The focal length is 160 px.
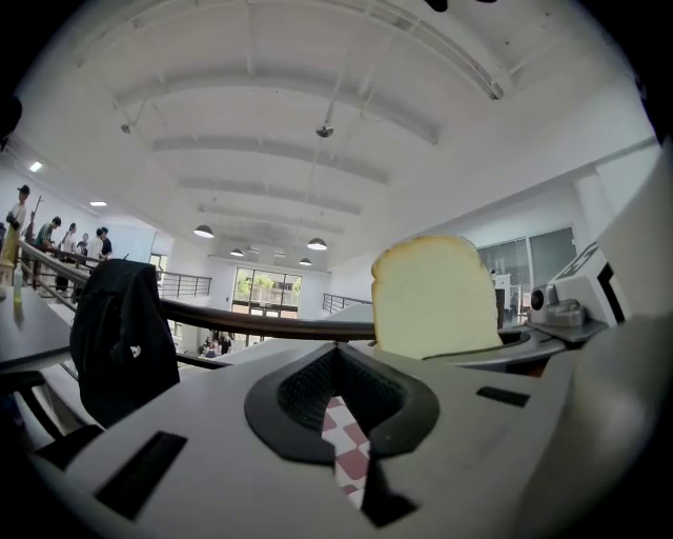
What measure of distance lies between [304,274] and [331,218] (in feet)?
8.811

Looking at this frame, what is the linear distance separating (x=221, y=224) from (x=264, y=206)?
2.147 metres

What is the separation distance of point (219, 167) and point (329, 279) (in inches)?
198.74

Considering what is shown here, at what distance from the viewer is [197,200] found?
360.9cm

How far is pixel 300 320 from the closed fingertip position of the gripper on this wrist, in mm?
534

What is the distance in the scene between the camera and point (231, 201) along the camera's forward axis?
3872mm

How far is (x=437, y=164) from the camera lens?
2024 mm

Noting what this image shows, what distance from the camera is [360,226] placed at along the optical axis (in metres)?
4.441

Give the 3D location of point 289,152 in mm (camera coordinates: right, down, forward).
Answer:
(-868, -2163, 2509)

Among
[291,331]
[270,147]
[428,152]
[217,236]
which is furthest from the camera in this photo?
[217,236]

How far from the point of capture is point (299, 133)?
83.57 inches

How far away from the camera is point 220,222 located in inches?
185.05

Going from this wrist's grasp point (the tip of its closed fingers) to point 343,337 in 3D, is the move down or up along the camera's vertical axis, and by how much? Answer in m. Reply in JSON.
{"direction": "down", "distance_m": 0.229}

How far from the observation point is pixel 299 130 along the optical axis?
206.4 centimetres

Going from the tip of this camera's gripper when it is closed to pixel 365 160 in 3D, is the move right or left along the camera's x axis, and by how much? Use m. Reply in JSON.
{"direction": "right", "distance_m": 0.531}

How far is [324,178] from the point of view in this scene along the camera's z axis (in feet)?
10.272

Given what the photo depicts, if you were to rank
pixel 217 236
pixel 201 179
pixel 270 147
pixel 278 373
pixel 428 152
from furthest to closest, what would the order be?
pixel 217 236 > pixel 201 179 > pixel 270 147 > pixel 428 152 > pixel 278 373

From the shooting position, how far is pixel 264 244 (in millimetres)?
5954

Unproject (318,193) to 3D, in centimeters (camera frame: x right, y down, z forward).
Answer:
(-44.1, -181.3, 360.9)

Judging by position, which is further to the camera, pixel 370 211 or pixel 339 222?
pixel 339 222

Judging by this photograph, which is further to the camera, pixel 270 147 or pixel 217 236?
pixel 217 236

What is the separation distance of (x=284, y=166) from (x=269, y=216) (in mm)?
2000

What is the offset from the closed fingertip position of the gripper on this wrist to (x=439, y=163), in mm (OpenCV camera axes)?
(1628, -1722, 1892)

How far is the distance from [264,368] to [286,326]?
54.0 cm

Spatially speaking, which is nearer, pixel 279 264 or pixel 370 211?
pixel 370 211

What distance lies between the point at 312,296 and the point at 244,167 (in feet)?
15.846

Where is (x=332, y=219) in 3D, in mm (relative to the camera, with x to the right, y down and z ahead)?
(-105, -1436, 4554)
